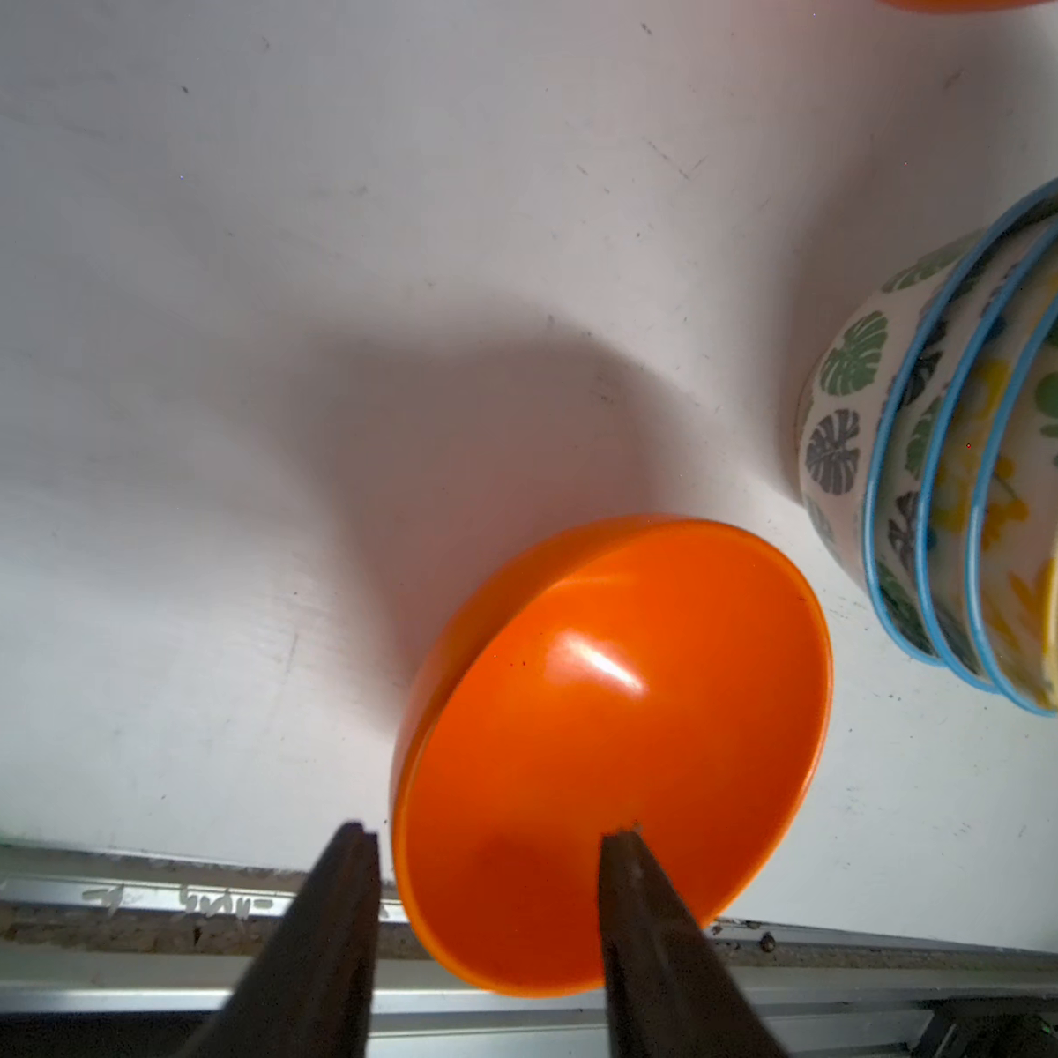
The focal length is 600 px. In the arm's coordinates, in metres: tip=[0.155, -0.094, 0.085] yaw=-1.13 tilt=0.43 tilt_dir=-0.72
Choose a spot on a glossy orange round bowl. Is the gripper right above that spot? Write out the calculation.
Glossy orange round bowl: at (620, 692)
Going straight down, the gripper lands at: (389, 635)
Offset right in the picture ≈ 0.060 m
Offset up in the picture ≈ -0.018 m
Picture right, in the arm's axes = (cos(yaw), sin(yaw)) = (cos(-1.13), sin(-1.13)) = (0.427, -0.904)
Picture up, in the arm's axes = (-sin(yaw), cos(yaw)) = (0.904, 0.427)
Move = offset right × picture right + offset up × picture up = 0.060 × (0.427, -0.904) + (-0.018) × (0.904, 0.427) = (0.009, -0.062) m
New position = tip + move = (0.155, -0.094) + (0.009, -0.062) = (0.164, -0.156) m
Length of the move = √(0.009² + (-0.062)²) = 0.063 m
Lined up (within 0.02 m)? 0.063 ≥ 0.02, so no
